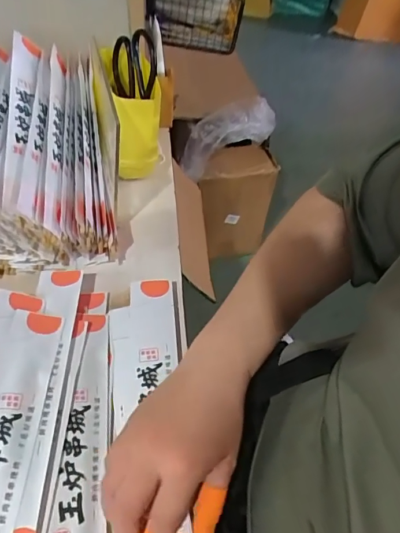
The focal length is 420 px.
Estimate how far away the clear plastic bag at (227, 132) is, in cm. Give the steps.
Edges: (180, 166), (273, 110)
Actual size: about 24.7 cm
Size in pixels = sqrt((273 - 180)^2 + (166 - 110)^2) = 109 px
Distance from the camera = focal length * actual size / size in pixels = 420 * 24.7 / 109 = 95.2 cm
